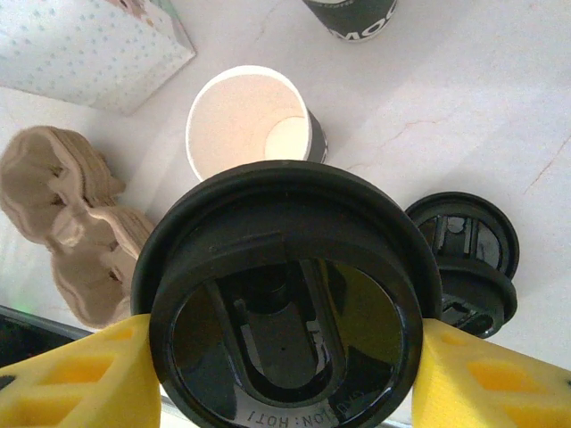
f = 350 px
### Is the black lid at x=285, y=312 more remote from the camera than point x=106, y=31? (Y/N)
N

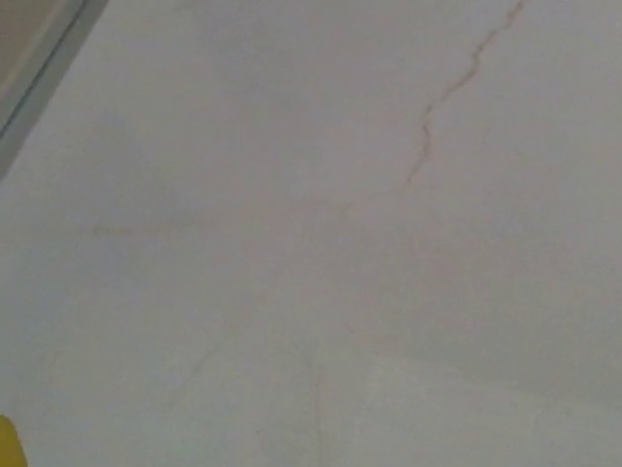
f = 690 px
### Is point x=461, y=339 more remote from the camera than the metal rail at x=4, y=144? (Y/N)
N

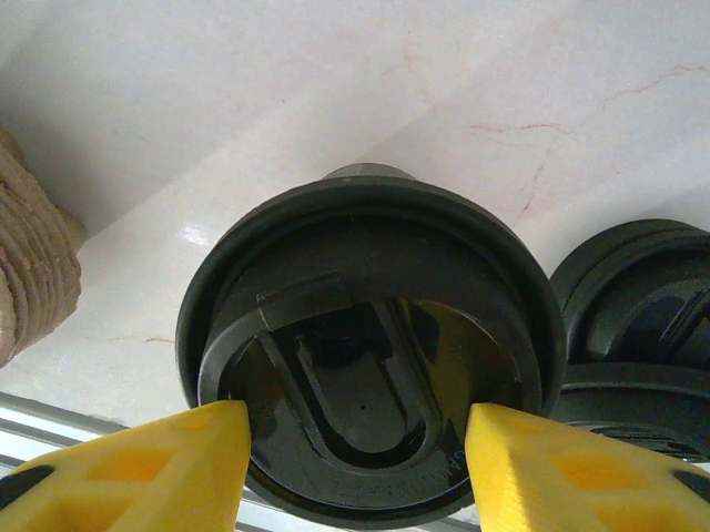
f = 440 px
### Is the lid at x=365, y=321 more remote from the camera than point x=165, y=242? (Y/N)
N

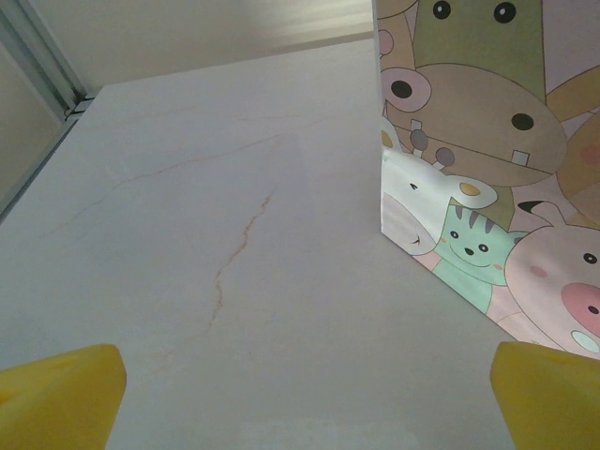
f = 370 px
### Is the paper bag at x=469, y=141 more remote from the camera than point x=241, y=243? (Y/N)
N

